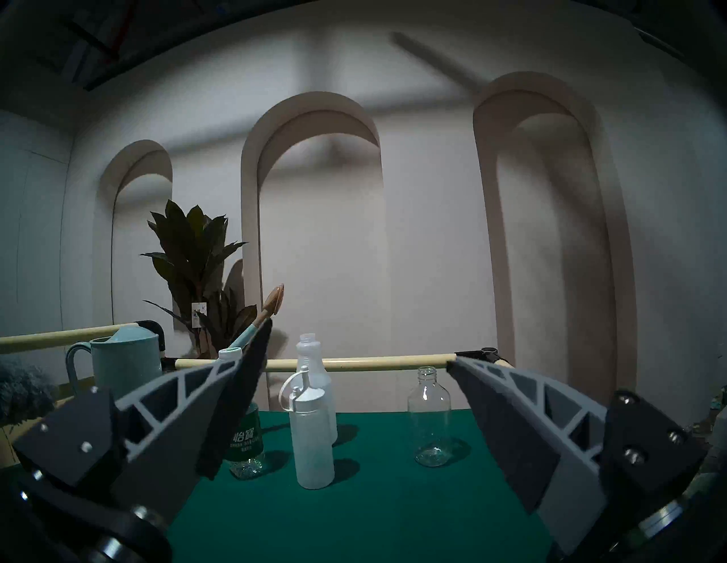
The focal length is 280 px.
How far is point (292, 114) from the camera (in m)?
1.644
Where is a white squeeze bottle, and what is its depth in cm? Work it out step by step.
Location: (309, 413)
Edges: (296, 372), (323, 487)
Span in the image = sqrt((323 - 296)**2 + (487 - 372)**2) = 118 px
Physical span ~ 15.6 cm
Distance = focal length * physical span / span in the image = 280 * 15.6 / 118 = 37.0 cm
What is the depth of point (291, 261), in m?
1.668
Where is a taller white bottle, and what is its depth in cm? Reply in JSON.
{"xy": [309, 346], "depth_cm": 45.2}
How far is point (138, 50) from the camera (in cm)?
167.5
